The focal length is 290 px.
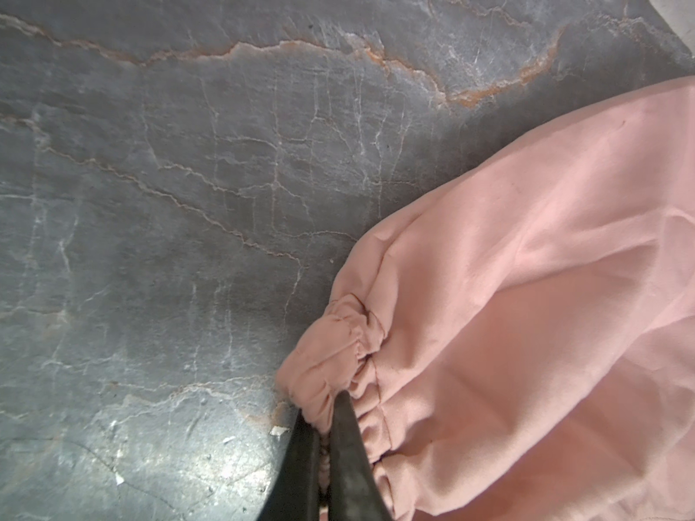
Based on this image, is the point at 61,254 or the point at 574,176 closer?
the point at 61,254

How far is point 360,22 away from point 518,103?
0.293 ft

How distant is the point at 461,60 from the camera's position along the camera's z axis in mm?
137

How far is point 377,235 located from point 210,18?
0.097 meters

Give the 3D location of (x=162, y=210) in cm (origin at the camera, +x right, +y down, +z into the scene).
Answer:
(-6.6, -1.7, 9.8)

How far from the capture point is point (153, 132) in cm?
9.4

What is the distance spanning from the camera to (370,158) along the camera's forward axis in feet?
0.411

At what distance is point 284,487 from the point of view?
64 millimetres

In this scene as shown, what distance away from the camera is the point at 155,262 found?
3.91 inches

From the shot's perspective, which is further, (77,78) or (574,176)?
(574,176)

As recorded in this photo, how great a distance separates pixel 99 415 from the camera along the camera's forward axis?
0.099 m

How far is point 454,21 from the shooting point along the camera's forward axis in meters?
0.133

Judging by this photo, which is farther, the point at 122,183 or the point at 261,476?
the point at 261,476

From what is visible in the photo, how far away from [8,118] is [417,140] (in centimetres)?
14.5

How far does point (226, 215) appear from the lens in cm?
10.6

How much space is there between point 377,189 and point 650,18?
205mm

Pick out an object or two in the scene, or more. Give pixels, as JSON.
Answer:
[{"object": "gathered waistband", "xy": [333, 352]}]

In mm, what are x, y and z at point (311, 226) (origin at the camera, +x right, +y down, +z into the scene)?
(-15, -13, 119)
